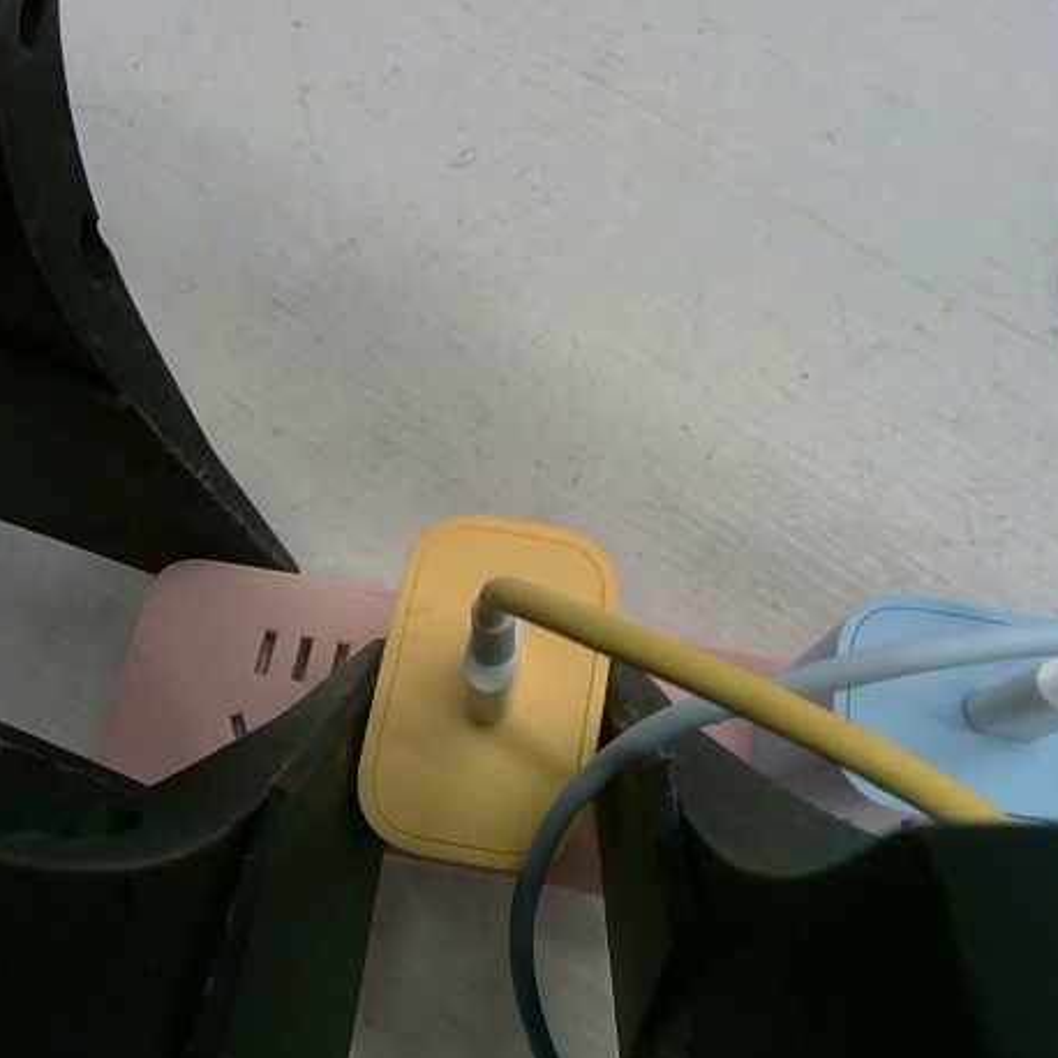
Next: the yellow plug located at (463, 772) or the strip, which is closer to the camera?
the yellow plug
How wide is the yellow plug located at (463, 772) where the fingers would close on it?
Just about 27 mm.
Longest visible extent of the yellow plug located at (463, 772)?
43 mm, roughly.
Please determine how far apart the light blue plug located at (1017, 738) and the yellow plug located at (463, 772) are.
It's about 68 mm.
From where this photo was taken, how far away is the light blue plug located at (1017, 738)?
Estimated at 111 mm.
